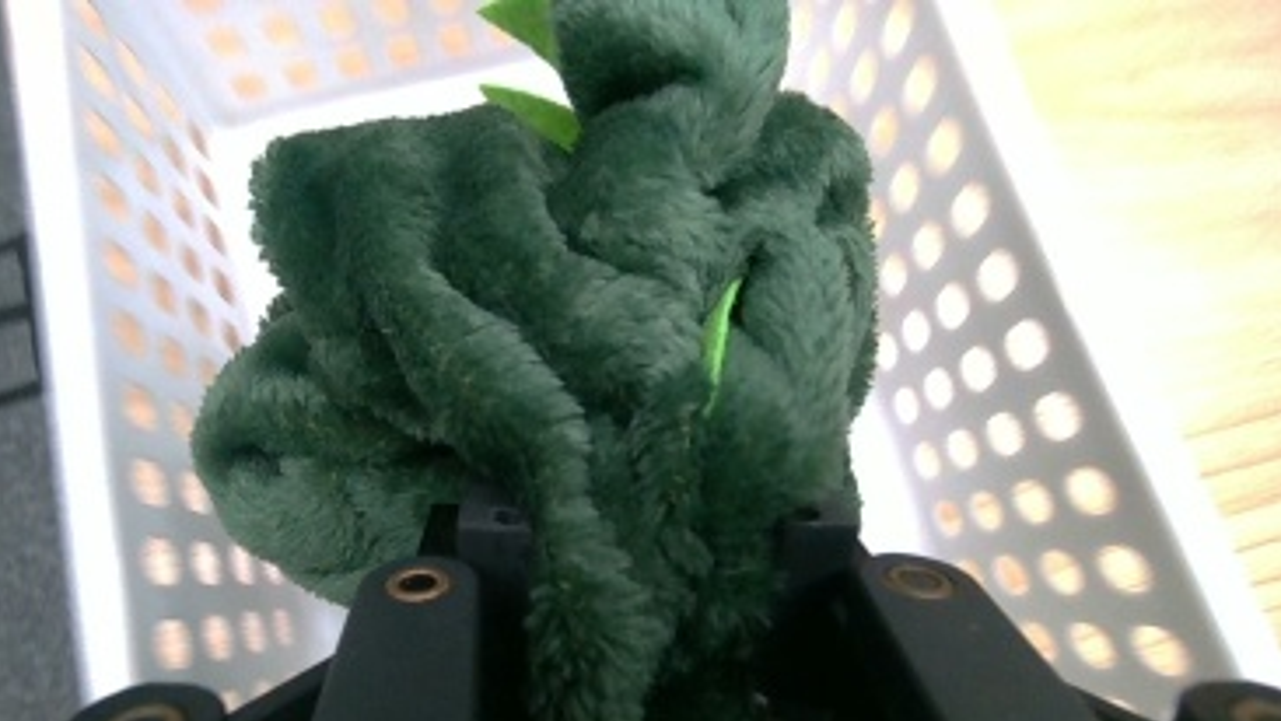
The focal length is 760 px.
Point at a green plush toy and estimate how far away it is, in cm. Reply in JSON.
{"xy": [607, 292], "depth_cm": 7.2}
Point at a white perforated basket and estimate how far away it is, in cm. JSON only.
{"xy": [1009, 477], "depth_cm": 15.2}
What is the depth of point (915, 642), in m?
0.06
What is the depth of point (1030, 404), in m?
0.14
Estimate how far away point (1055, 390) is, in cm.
13.5
